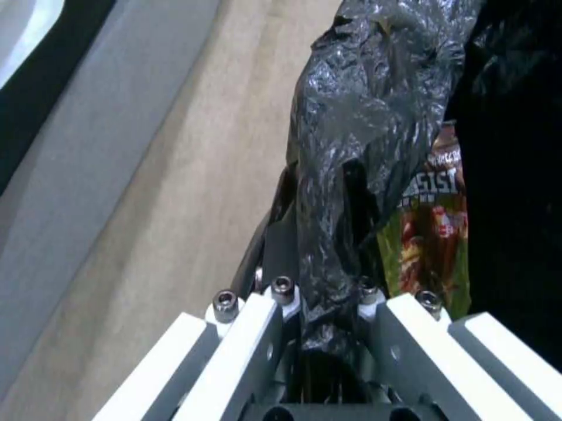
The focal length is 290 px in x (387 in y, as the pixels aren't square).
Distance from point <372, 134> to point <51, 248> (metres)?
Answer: Point <372, 134> lies at a distance from point <51, 248> of about 0.478 meters.
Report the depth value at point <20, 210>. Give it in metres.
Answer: Point <20, 210> lies at roughly 0.349 meters from the camera.
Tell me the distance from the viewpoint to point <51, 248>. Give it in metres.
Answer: The depth of point <51, 248> is 0.408 meters.
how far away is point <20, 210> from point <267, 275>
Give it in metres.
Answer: Taking depth into account, point <267, 275> and point <20, 210> are 0.402 meters apart.
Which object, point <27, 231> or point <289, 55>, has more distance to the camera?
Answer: Comparing how far point <27, 231> and point <289, 55> are from the camera, the farther is point <289, 55>.
